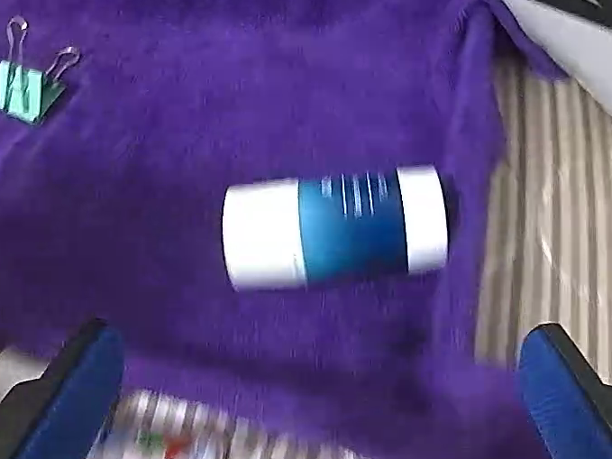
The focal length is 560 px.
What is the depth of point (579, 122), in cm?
24.1
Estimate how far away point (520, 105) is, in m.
0.25
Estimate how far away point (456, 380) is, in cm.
14.7
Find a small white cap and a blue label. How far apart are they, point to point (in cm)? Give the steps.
Small white cap: pixel (258, 216), depth ≈ 18.6 cm
Blue label: pixel (353, 224), depth ≈ 18.2 cm
Gap in the image plane ≈ 3.2 cm
Depth gap = 18.6 - 18.2 = 0.4 cm
Straight-line distance = sqrt(gap in the image plane^2 + depth gap^2) = sqrt(3.2^2 + 0.4^2) = 3.2 cm
